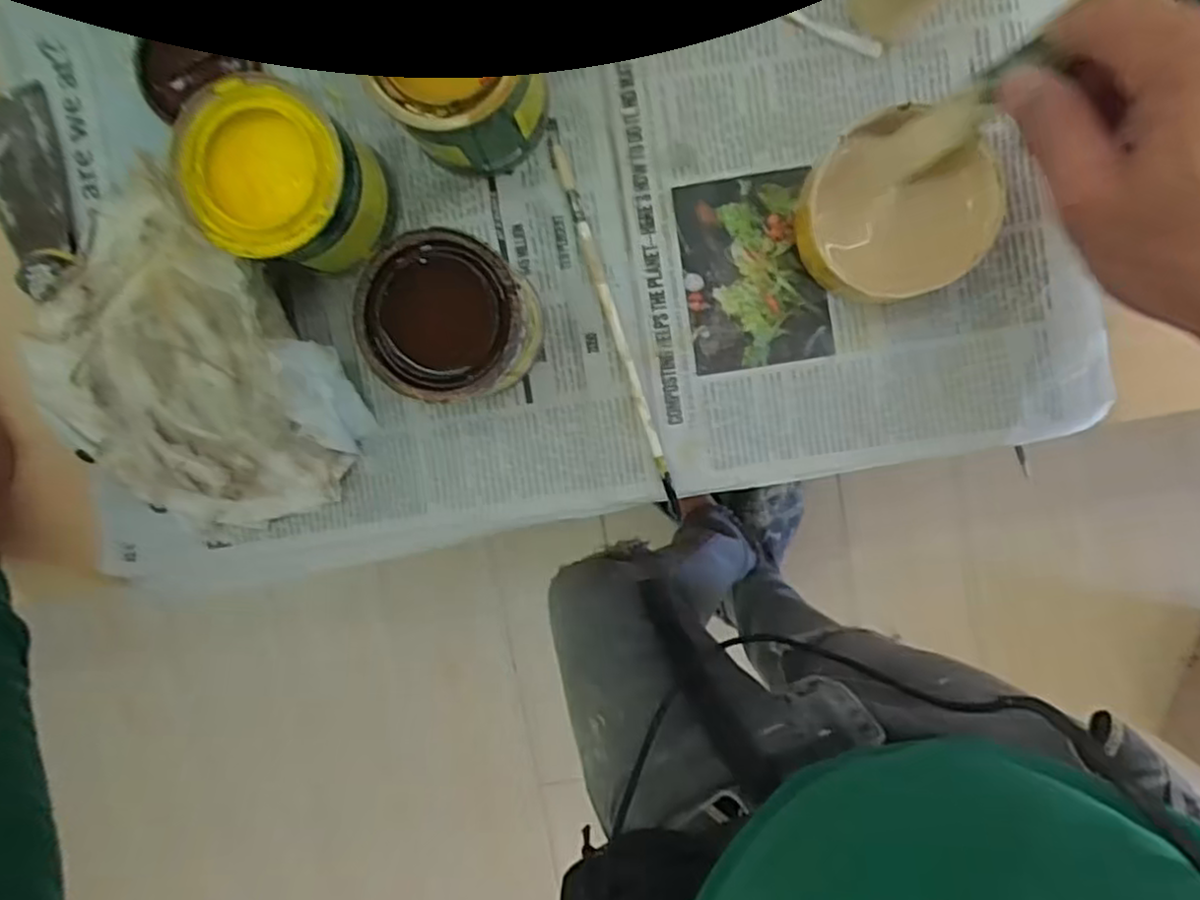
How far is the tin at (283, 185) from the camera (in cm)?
33.1
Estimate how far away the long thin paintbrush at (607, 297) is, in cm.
36.8
